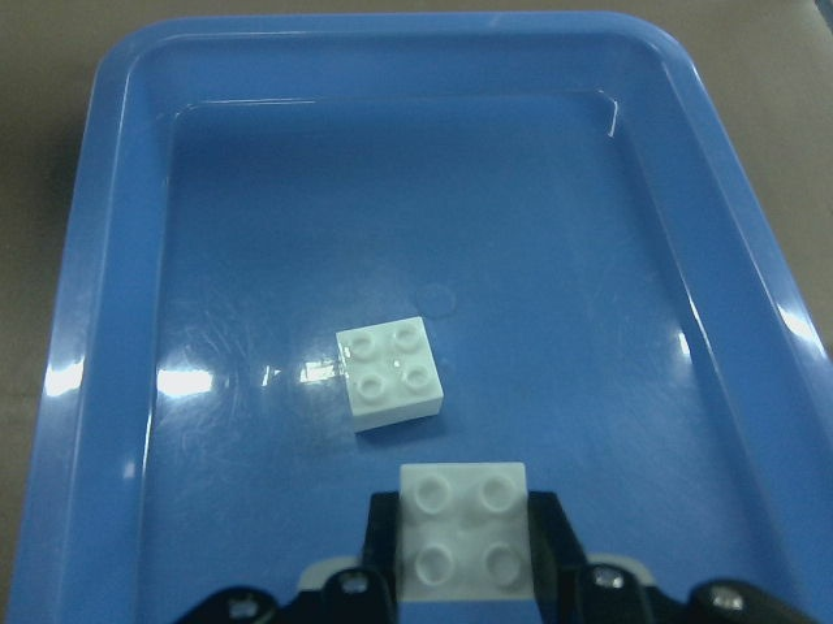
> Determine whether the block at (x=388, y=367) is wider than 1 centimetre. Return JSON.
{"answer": true}
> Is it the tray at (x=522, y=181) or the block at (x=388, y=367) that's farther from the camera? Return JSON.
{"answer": "tray"}
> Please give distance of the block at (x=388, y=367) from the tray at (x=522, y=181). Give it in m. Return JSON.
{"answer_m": 0.120}
